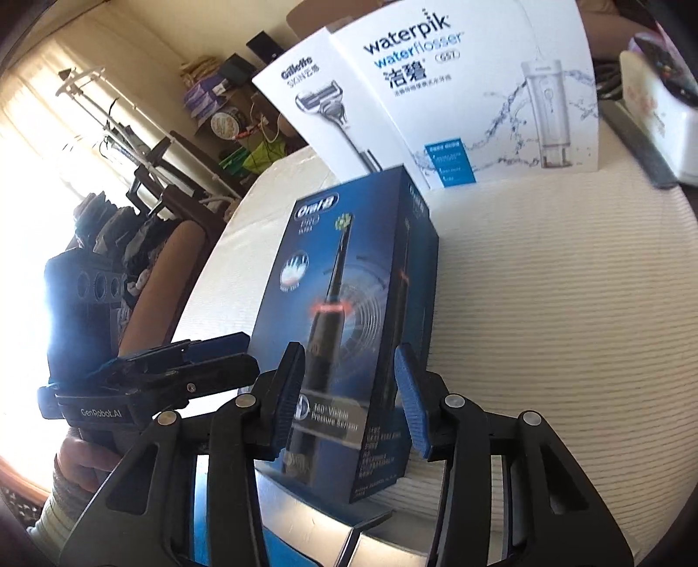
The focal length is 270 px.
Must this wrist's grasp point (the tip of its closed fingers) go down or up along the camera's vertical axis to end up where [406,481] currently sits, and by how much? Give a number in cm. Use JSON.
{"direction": "down", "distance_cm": 9.7}

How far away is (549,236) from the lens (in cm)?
16.4

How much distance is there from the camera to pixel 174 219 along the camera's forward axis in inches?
40.74

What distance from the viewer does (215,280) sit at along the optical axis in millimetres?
488

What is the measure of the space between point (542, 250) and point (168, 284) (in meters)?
1.099

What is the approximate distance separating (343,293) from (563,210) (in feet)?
0.642

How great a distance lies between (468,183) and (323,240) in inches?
6.99

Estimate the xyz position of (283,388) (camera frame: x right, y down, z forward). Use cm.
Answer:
(-2.2, 3.7, 8.7)

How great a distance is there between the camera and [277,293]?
0.189 m

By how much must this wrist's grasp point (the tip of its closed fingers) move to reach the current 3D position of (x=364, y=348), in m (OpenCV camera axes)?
(0.008, -0.002, 0.005)

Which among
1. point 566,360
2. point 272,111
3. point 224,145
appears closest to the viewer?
point 566,360

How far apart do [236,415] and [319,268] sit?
0.403 ft

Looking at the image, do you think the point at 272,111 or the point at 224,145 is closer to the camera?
the point at 272,111

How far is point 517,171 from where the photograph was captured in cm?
21.2

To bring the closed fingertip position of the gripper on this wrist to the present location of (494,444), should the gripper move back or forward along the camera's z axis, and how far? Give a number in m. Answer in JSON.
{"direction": "back", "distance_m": 0.069}

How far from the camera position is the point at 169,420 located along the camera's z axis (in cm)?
6.1

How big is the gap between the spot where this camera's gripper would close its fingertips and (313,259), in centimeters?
8.3

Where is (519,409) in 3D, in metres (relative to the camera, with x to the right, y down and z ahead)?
(0.107, 0.079, 0.126)

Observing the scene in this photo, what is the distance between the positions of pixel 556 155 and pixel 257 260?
43.2cm

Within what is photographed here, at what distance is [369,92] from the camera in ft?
0.680

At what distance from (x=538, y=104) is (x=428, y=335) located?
0.730 feet

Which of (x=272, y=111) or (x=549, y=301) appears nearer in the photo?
(x=549, y=301)

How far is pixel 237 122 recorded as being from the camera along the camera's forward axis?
57.68 inches

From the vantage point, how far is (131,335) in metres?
0.752

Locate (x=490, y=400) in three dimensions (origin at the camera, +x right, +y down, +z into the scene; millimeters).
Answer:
(92, 76, 140)

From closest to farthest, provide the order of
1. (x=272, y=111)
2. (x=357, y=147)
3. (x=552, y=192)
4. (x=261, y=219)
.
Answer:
(x=552, y=192)
(x=357, y=147)
(x=261, y=219)
(x=272, y=111)

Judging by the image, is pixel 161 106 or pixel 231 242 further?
pixel 161 106
